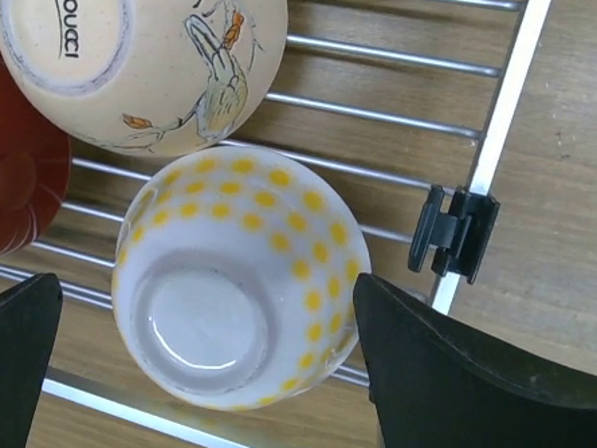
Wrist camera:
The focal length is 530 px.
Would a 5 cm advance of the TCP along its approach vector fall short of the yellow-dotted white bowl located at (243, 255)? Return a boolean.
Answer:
False
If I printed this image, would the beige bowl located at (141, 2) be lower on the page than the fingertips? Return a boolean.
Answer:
False.
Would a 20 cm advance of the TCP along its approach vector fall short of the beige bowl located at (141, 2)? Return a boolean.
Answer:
False
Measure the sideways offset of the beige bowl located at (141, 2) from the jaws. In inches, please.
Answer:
0.8 in to the left.
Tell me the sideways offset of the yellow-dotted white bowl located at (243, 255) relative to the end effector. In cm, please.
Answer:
1.2 cm to the right.
